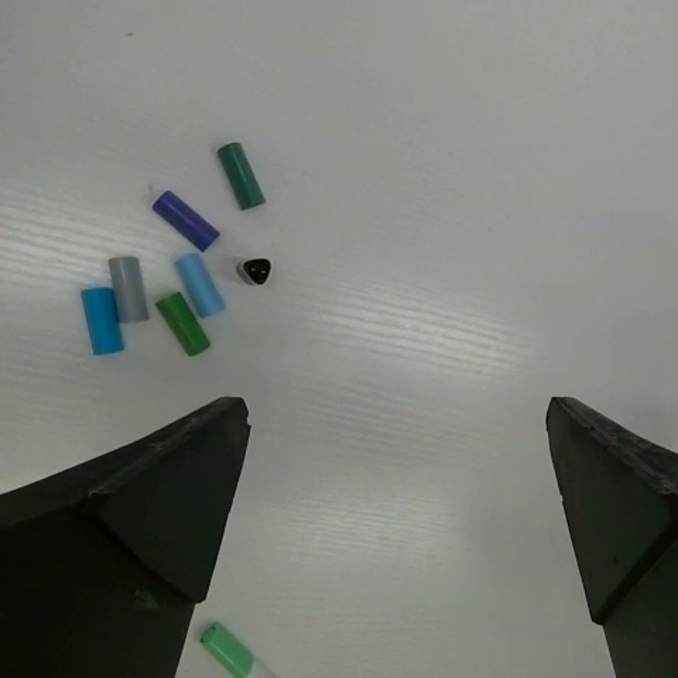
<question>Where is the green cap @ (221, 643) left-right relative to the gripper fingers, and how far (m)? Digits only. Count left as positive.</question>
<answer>+0.096</answer>
